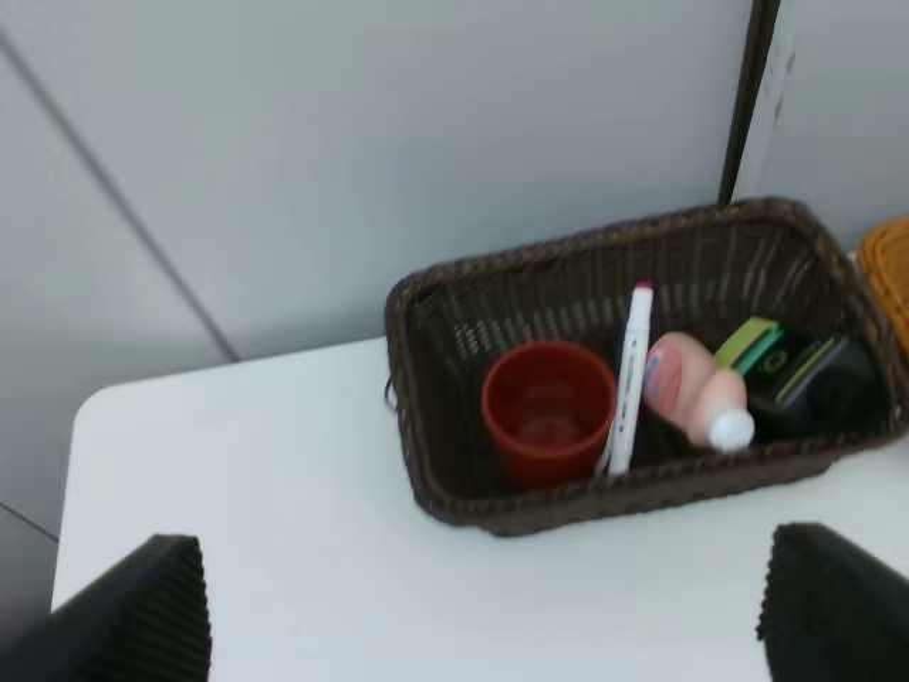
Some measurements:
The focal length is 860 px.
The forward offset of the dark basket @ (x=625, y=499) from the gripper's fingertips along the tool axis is 315 millimetres.
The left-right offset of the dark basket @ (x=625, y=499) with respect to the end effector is 91 millimetres to the right.
